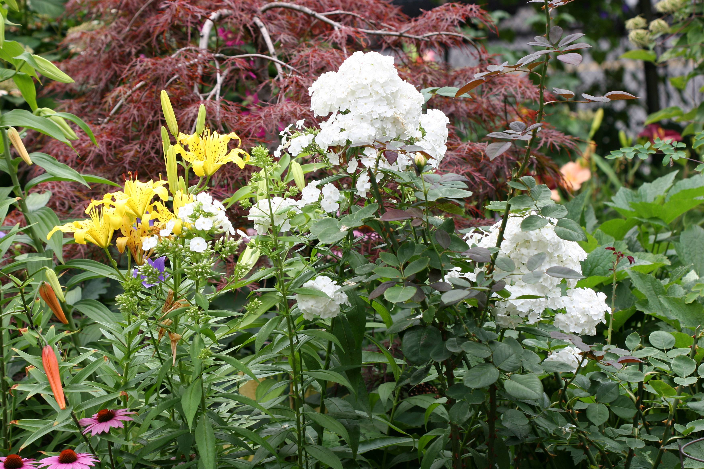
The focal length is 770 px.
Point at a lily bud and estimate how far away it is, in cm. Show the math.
Location: (53, 375)
Edge pixels: (45, 345), (62, 409)
Size in pixels = sqrt((62 - 45)^2 + (409 - 345)^2) = 66 px
Real size ≈ 8.4 cm
Distance from the camera = focal length * real size / size in pixels = 770 * 8.4 / 66 = 98.0 cm
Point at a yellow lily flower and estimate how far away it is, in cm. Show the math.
Location: (133, 197)
Edge pixels: (86, 209), (166, 190)
Size in pixels = sqrt((166 - 86)^2 + (209 - 190)^2) = 82 px
Real size ≈ 10.6 cm
Distance from the camera = focal length * real size / size in pixels = 770 * 10.6 / 82 = 99.5 cm
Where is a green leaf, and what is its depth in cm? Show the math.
Location: (57, 168)
Edge pixels: (29, 154), (89, 186)
Size in pixels = sqrt((89 - 29)^2 + (186 - 154)^2) = 68 px
Real size ≈ 10.7 cm
Distance from the camera = focal length * real size / size in pixels = 770 * 10.7 / 68 = 121.2 cm
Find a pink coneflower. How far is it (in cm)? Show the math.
Location: (105, 420)
Edge pixels: (82, 426), (136, 412)
Size in pixels = sqrt((136 - 82)^2 + (426 - 412)^2) = 56 px
Real size ≈ 7.3 cm
Distance from the camera = focal length * real size / size in pixels = 770 * 7.3 / 56 = 100.4 cm
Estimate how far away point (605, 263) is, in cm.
145.1
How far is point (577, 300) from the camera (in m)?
0.993
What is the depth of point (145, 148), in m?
1.459
